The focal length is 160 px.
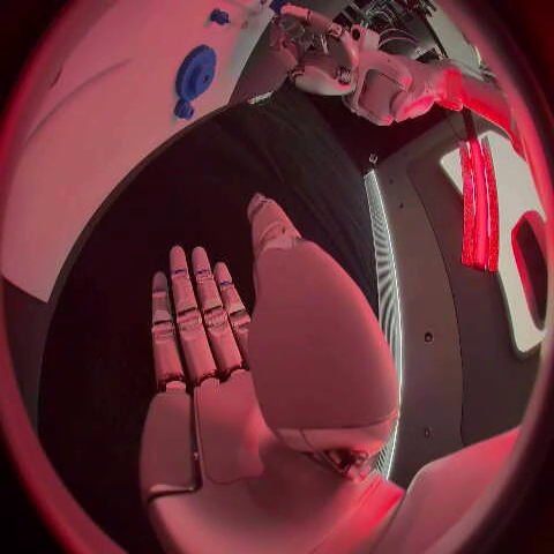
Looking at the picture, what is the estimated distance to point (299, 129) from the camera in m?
1.186

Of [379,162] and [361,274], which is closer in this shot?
[361,274]

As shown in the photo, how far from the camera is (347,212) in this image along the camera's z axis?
1.363m

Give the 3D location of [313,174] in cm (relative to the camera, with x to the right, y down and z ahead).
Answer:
(31.8, -64.2, 110.8)

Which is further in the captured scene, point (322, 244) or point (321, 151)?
point (321, 151)

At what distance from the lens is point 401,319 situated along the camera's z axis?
115.8 cm

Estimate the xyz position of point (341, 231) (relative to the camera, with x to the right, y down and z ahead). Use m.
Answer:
(0.550, -0.293, 1.171)

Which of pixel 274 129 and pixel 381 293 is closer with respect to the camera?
pixel 274 129

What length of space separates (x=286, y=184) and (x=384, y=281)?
50.55 inches

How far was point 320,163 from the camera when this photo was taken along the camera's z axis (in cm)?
124.9

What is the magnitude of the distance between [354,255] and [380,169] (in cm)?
193.4

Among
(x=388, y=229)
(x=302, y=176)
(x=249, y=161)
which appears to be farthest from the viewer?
(x=388, y=229)

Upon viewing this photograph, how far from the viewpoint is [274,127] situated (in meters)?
0.950

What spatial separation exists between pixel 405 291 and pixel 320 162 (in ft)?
4.279

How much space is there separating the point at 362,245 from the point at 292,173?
970 millimetres

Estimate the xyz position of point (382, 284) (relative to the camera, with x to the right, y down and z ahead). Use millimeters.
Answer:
(1126, 65, 1372)

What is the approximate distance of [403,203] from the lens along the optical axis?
1.538 metres

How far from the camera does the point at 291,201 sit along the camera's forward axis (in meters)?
0.857

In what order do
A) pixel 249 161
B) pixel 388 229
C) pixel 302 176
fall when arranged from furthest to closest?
pixel 388 229, pixel 302 176, pixel 249 161

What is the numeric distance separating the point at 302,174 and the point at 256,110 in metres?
0.528

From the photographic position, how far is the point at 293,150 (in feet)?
3.346

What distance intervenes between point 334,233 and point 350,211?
527 mm

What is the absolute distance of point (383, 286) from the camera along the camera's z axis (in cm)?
135.6
